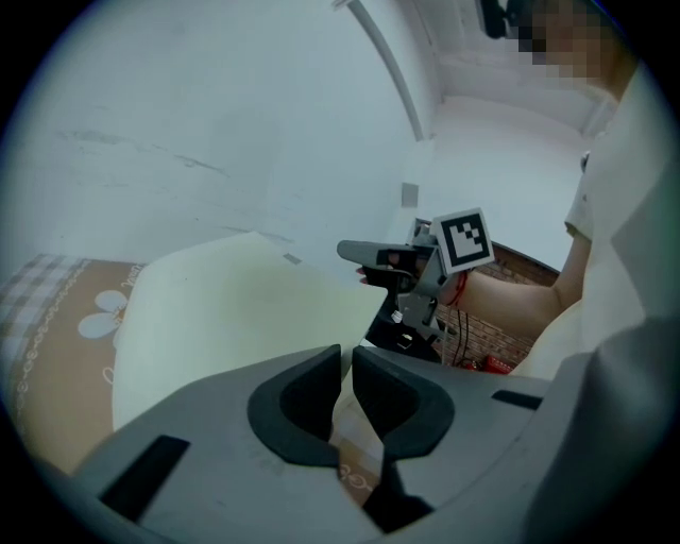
depth of the surface at (233,184)
1. 23.7 cm
2. 38.0 cm
2.
Straight-line distance, the surface at (233,184) to the surface at (369,176)?
1. 18.9 cm
2. 36.9 cm
3. 72.1 cm
3.
am i right that the surface at (369,176) is further from camera than the surface at (318,181)
1. No
2. Yes
2.
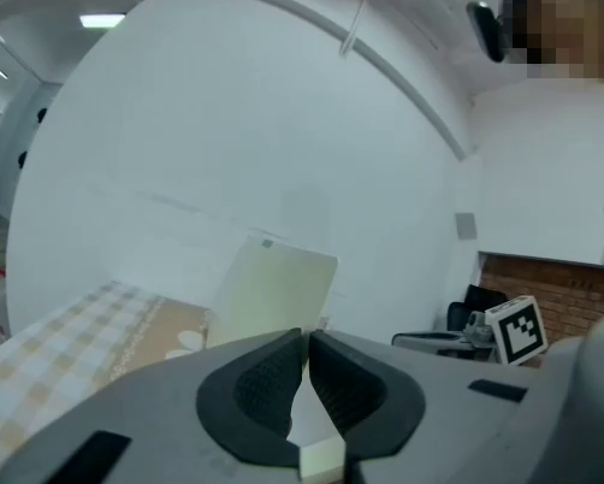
depth of the surface at (383,308)
1. 150.4 cm
2. 46.5 cm
3. 83.7 cm
3.
Straight-line distance, the surface at (446,267) to the surface at (456,218)?
1. 65.1 cm
2. 21.9 cm
3. 37.7 cm
3.
am i right that the surface at (336,396) is further from camera than the surface at (231,184)
1. No
2. Yes
1.
